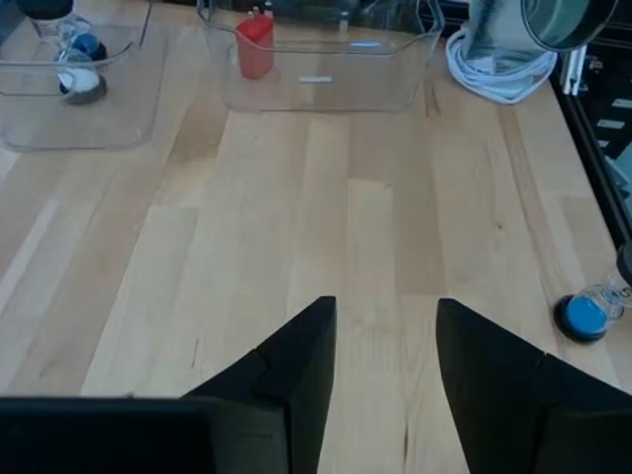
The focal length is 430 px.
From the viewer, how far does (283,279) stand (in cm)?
37.9

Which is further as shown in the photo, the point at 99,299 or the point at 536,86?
the point at 536,86

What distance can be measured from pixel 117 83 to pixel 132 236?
0.751 feet

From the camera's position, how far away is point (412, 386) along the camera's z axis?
1.079 feet

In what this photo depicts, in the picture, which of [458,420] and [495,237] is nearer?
[458,420]

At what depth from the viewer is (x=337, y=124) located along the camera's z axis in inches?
19.68

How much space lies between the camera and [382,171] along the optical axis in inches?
18.11

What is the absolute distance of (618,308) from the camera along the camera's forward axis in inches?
12.85

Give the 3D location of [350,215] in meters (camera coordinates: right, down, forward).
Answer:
(0.036, -0.021, 0.424)

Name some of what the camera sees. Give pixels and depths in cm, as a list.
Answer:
- red block [254,48]: 42.9 cm

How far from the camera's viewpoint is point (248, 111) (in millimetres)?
504

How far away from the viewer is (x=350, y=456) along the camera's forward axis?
299 mm

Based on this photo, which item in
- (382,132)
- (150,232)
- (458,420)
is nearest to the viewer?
(458,420)

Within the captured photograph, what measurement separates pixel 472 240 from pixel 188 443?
41.2 cm

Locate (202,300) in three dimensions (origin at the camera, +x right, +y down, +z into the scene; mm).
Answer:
(-94, 53, 363)

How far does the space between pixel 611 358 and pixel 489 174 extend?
0.221 m

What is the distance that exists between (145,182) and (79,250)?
90 millimetres

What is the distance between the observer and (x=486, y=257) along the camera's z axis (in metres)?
0.403
